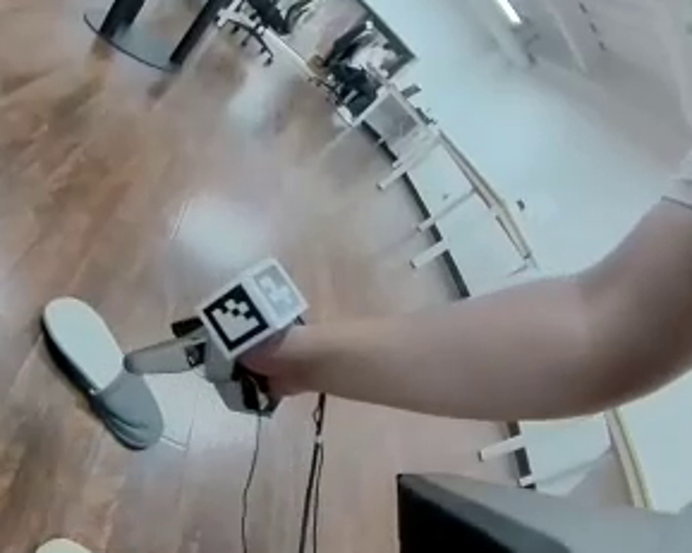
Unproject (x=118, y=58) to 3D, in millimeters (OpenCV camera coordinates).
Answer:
(-901, -1011, 1254)

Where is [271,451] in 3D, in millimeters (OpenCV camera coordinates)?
(-155, 423, 813)

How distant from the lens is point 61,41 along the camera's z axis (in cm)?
98.8

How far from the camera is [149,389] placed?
2.017 feet

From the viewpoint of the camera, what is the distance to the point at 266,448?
803 millimetres

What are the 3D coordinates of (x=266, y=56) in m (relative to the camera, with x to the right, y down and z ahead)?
(-0.775, -2.721, 4.105)

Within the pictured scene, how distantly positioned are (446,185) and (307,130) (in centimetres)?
293.3

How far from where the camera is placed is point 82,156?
0.778 m

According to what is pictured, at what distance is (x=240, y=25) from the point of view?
144.31 inches

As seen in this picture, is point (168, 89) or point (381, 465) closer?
point (381, 465)

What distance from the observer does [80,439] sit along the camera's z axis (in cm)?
44.2

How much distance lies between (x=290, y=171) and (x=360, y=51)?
4.748m

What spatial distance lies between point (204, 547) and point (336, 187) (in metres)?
2.368

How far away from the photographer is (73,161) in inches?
29.11

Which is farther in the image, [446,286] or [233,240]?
[446,286]

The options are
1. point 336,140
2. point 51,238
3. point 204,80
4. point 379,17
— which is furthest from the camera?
point 379,17

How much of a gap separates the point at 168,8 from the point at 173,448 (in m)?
3.422

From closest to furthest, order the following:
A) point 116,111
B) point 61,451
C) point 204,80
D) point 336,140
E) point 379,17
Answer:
point 61,451 < point 116,111 < point 204,80 < point 336,140 < point 379,17

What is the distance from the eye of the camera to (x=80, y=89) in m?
0.921

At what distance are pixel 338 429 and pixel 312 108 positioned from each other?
12.182ft

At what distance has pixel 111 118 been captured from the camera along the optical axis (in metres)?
0.974

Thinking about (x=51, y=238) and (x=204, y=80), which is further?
(x=204, y=80)

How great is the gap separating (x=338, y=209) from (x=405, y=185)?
382.8 centimetres
